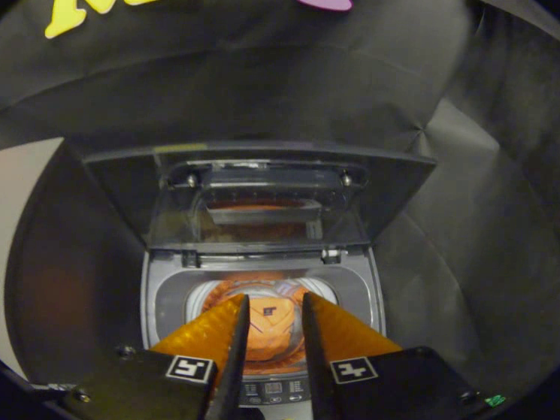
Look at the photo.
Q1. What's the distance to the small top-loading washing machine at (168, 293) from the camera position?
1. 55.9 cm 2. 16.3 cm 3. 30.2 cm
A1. 3. 30.2 cm

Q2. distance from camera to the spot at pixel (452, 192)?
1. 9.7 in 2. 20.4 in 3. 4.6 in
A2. 2. 20.4 in

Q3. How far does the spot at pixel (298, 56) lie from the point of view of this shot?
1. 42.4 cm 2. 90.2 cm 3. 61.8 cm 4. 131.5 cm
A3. 1. 42.4 cm

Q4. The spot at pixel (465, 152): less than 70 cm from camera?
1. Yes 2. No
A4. 1. Yes

